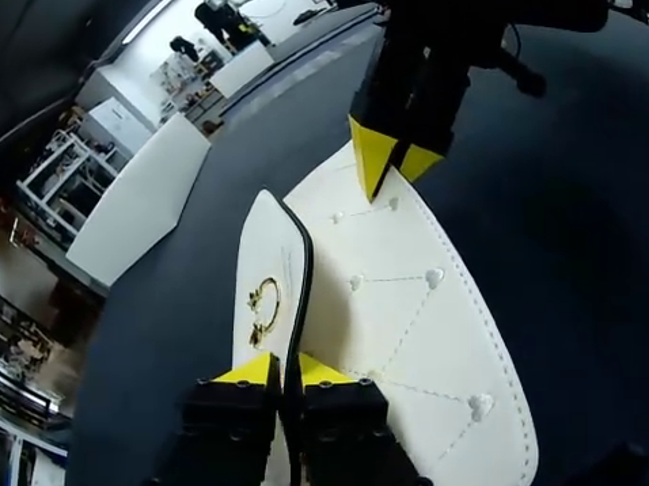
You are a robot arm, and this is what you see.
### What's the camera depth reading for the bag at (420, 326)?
Around 94 mm

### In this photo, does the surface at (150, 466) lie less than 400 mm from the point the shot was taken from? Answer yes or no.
Yes

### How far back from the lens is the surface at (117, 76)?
Around 3875 mm

